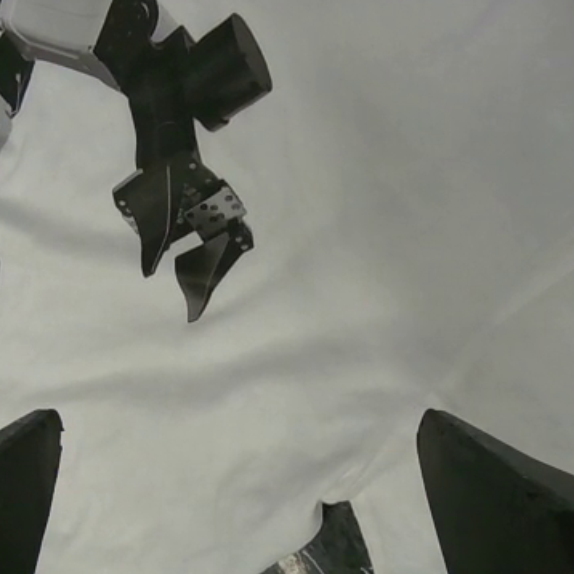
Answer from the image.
Is my end effector aligned on the white t-shirt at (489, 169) inside 40 millimetres? (Y/N) N
Robot self-check: advance 300 millimetres in gripper direction; still short of the white t-shirt? (Y/N) N
